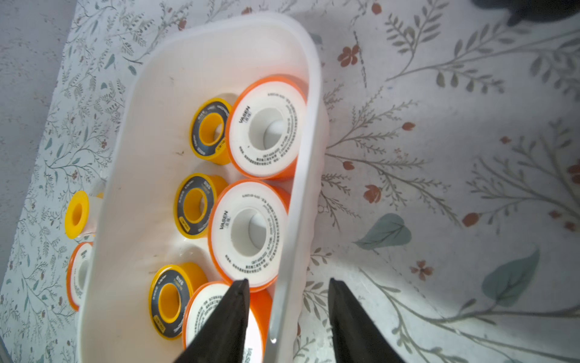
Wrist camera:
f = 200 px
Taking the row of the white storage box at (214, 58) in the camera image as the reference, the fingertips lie below it.
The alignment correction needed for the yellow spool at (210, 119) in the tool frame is 7 cm to the left and 5 cm up.
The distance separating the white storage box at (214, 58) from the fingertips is 17 cm.
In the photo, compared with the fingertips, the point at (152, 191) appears higher.
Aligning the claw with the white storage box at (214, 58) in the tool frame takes 6 cm to the left and 9 cm up.
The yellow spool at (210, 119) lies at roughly 19 cm from the camera.
